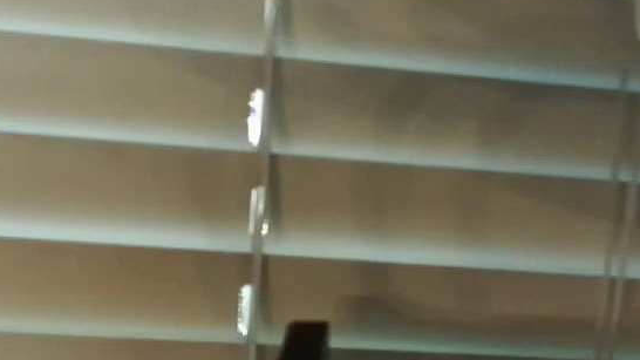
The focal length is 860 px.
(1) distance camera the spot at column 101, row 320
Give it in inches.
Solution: 6.7 inches.
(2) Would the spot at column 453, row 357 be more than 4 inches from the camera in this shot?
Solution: Yes.
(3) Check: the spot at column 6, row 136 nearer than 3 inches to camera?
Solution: No.
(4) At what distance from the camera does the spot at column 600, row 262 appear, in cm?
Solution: 17.7 centimeters.
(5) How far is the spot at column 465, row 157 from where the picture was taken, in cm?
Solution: 17.6 centimeters.
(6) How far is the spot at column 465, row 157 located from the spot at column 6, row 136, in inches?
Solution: 3.5 inches.
